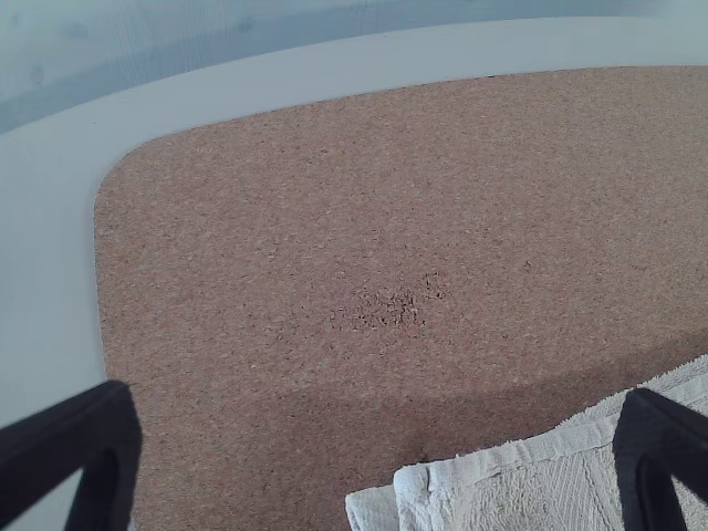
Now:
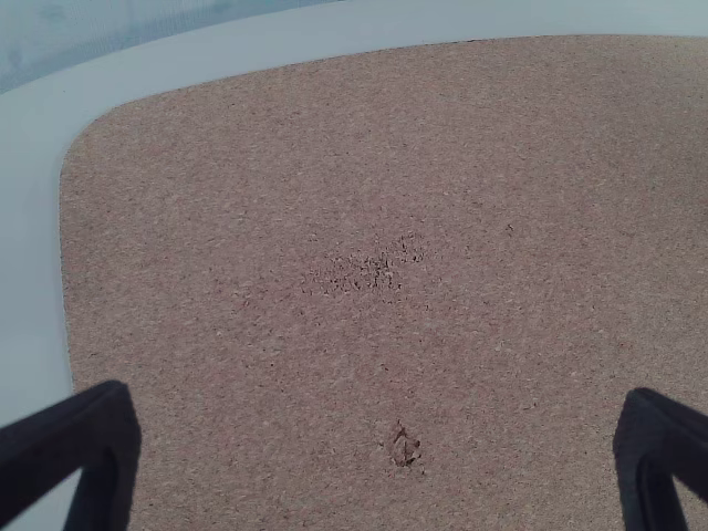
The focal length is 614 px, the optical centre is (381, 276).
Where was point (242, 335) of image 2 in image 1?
[276, 368]
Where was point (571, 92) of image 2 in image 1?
[588, 127]
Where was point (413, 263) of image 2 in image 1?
[436, 300]
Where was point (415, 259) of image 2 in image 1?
[438, 296]
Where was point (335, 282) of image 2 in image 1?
[363, 318]
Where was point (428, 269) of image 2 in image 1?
[451, 305]
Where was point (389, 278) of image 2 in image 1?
[414, 314]
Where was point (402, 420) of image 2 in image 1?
[425, 448]
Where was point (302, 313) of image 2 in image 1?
[332, 348]
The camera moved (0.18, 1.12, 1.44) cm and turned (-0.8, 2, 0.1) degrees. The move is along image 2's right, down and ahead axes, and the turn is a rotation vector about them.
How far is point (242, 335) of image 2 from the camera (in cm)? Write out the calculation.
Same point in image 1: (276, 368)
Lens distortion: small
Corrected for the turn = (276, 368) rotated by (0.8, -2, -0.1) degrees = (254, 360)
Disparity in y = 360 - 335 = 25 px
Pixels from centre = 360 - 276 = 84 px
Depth = (focal length · move down - pixels from centre · move ahead) / disparity = (614 · 1.12 - 84 · 1.44) / 25 = (687.68 - 120.96) / 25 = 566.72 / 25 = 22.7 cm
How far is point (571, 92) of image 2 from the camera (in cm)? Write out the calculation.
Same point in image 1: (588, 127)
Lens distortion: too large to triangulate
Depth ≈ 29.4 cm
